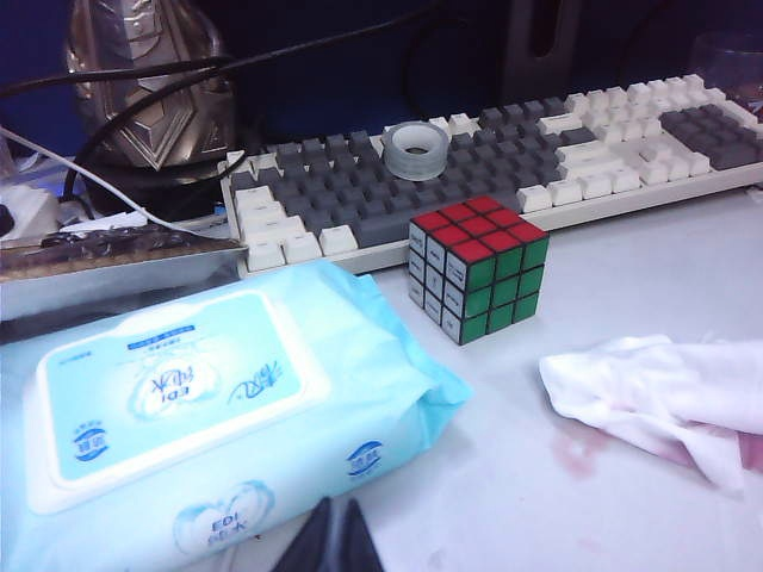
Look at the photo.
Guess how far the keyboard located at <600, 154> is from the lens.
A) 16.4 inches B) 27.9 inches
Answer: A)
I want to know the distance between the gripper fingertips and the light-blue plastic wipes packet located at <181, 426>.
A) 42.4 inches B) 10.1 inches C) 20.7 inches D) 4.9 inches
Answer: D)
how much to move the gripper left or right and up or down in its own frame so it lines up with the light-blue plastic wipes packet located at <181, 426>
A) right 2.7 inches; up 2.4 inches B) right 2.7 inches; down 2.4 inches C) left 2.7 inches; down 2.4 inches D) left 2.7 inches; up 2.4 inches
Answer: C)
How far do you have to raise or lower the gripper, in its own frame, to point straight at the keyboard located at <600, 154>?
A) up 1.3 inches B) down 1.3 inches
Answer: B)
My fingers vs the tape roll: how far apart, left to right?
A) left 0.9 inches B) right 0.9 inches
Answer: B)
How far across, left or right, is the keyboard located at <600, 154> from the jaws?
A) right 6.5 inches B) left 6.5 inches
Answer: A)
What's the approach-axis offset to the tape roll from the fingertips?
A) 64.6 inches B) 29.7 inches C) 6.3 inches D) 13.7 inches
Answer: D)
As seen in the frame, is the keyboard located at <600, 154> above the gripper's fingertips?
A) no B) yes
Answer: B)
